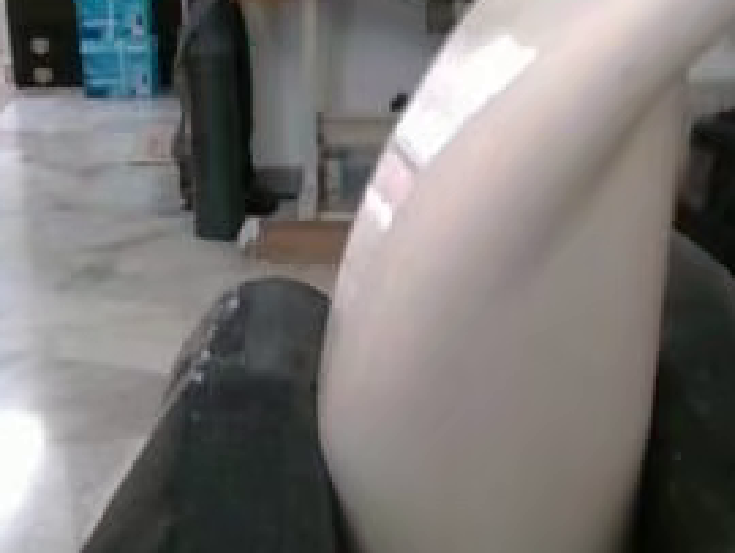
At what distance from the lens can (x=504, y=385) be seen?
0.198ft

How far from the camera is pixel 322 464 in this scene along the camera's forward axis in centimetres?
6.6

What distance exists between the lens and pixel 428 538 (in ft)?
0.210

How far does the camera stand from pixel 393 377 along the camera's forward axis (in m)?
0.061

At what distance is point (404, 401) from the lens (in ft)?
0.200

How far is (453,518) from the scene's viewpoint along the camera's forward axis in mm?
63

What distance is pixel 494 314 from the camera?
0.059 meters

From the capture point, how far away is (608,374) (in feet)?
0.202
